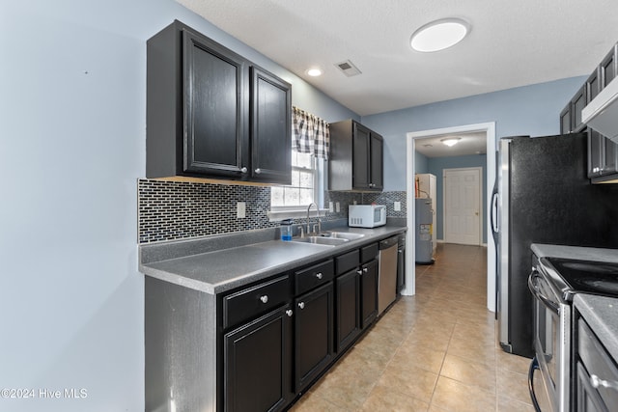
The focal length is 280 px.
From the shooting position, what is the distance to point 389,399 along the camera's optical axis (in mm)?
1708

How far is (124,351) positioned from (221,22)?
6.99 ft

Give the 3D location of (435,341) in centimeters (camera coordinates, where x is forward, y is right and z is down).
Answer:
(242, 111, 119)

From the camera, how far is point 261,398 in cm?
137

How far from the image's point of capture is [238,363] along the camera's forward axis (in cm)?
125

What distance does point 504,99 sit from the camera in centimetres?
304

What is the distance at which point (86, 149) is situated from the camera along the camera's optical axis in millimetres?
1339

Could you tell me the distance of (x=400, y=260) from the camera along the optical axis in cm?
335

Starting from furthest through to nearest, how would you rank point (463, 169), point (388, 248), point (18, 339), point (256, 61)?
point (463, 169) → point (388, 248) → point (256, 61) → point (18, 339)

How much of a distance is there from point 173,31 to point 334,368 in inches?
92.2

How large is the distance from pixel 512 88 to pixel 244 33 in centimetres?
284

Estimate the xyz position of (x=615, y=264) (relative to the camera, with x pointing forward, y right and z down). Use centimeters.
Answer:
(150, 166, 32)

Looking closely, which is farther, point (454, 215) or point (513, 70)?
point (454, 215)

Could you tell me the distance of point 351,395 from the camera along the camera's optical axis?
175 centimetres

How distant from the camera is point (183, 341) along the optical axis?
1.31 meters

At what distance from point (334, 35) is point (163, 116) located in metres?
1.38

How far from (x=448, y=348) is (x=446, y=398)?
2.15 feet

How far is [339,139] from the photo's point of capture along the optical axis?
315cm

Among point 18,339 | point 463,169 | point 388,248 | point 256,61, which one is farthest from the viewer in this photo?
point 463,169

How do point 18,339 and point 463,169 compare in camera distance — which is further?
point 463,169

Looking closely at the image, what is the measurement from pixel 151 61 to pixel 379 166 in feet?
9.35

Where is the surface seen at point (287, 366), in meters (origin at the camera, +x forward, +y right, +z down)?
(1.54, -0.12, 0.90)
